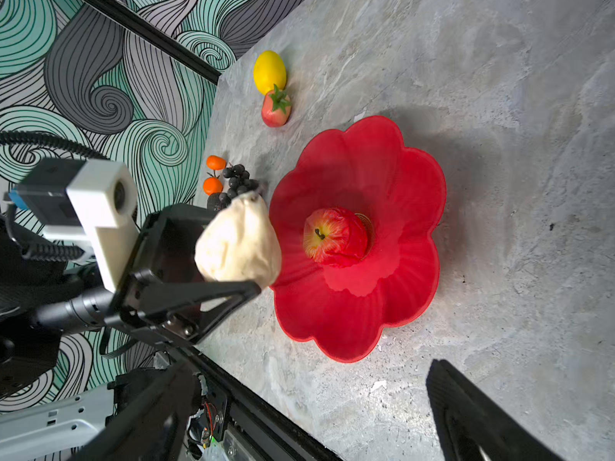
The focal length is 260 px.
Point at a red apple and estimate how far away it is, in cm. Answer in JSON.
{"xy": [335, 237], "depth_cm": 27.8}
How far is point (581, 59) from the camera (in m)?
0.22
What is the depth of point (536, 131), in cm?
22.9
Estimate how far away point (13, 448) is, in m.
0.32
